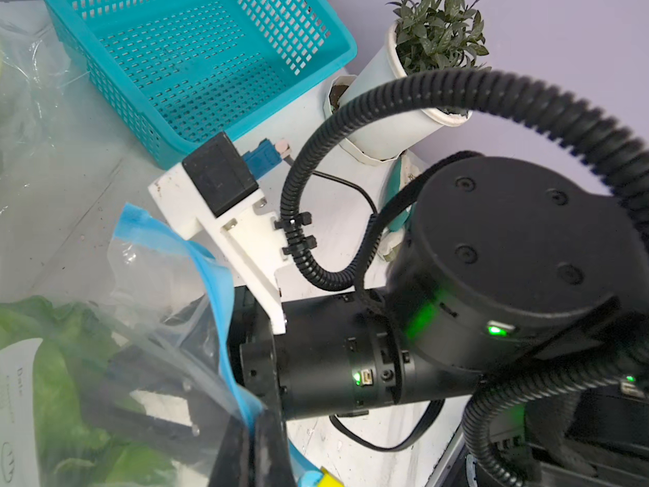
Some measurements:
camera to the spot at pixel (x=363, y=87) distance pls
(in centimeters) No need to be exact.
54
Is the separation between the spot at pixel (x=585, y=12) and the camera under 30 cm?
No.
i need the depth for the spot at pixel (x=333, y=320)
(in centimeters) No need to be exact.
18
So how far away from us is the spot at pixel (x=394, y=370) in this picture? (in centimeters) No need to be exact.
18
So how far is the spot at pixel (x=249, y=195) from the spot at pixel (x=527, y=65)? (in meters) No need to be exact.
0.58
